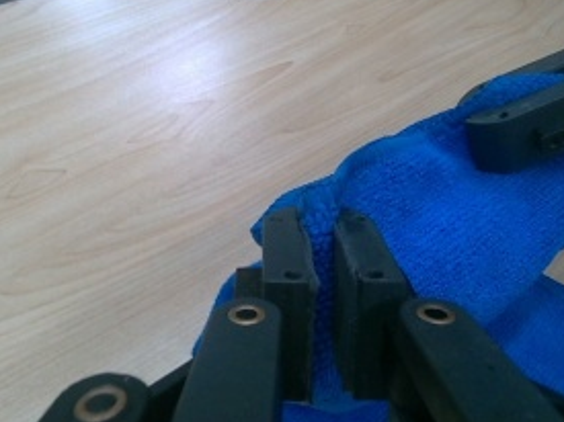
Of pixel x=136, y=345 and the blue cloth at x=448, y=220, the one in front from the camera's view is the blue cloth at x=448, y=220.
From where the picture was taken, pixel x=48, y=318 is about 7.2 in away.
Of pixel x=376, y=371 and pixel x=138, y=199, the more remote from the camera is pixel x=138, y=199.
